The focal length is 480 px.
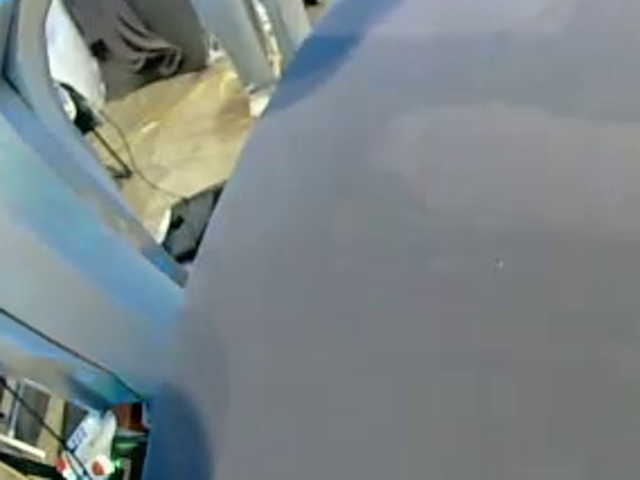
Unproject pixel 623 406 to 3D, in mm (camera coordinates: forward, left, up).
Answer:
(204, -160, -87)

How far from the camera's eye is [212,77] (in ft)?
7.83

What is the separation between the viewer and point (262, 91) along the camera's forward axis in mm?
1837

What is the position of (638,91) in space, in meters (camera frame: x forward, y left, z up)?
(0.333, -0.256, 0.147)

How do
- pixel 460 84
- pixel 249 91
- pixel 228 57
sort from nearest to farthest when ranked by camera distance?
pixel 460 84
pixel 228 57
pixel 249 91

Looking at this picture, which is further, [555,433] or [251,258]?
[251,258]

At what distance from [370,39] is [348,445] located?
0.43 meters

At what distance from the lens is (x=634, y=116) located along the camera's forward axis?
318mm

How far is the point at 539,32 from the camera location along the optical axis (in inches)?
16.70

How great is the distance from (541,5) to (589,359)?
42.3 centimetres

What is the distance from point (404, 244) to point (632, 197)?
0.16 metres

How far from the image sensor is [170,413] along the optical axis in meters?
0.33

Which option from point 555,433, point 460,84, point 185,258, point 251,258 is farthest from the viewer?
point 185,258

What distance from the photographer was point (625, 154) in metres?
0.30

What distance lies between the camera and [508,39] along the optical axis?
43.1 centimetres

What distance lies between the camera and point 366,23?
1.782 feet

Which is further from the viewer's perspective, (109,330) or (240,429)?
(109,330)

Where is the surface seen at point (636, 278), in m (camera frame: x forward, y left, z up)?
(0.242, -0.190, -0.017)

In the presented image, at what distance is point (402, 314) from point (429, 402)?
6.1 cm

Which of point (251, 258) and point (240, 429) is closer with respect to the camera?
point (240, 429)

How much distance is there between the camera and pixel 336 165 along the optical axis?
399 millimetres

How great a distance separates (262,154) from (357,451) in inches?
11.49

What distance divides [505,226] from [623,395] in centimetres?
13.7
